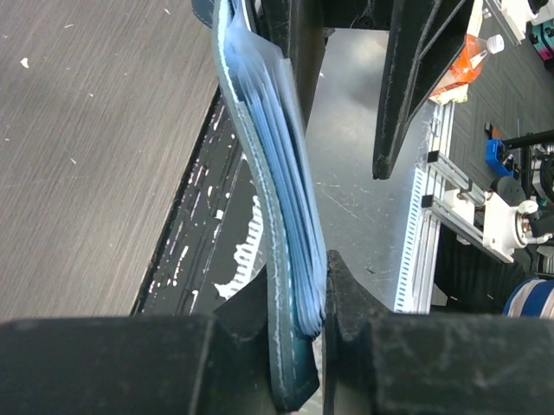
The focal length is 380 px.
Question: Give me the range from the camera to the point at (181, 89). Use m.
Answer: ~0.501 metres

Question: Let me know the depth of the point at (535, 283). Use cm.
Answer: ~97.2 centimetres

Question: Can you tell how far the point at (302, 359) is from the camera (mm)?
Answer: ~84 millimetres

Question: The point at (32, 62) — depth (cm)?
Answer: ~40.6 centimetres

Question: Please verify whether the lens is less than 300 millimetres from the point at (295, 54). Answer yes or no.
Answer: yes

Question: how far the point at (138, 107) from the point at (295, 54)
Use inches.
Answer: ~15.4 inches

